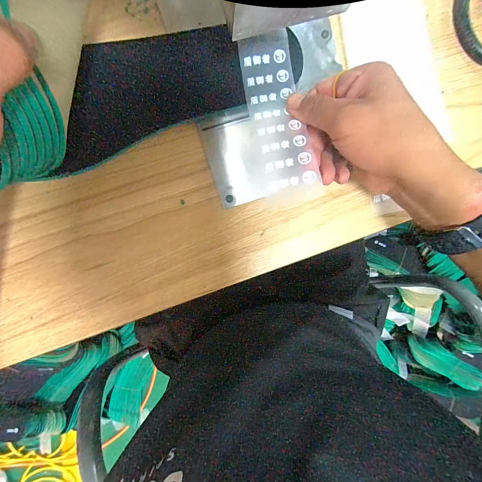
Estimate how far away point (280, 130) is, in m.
0.21
